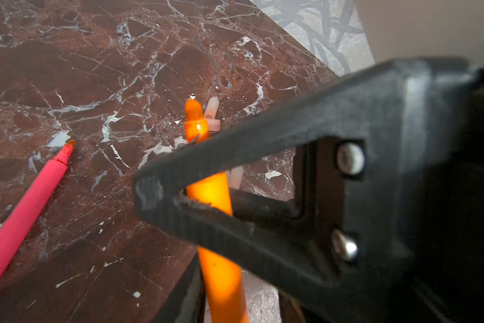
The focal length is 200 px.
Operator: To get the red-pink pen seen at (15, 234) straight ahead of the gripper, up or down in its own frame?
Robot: Down
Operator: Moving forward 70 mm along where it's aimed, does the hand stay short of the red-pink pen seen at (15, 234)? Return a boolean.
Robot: False
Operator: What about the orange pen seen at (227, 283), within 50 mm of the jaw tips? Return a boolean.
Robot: True
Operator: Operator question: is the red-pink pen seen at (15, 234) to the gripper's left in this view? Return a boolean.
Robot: True
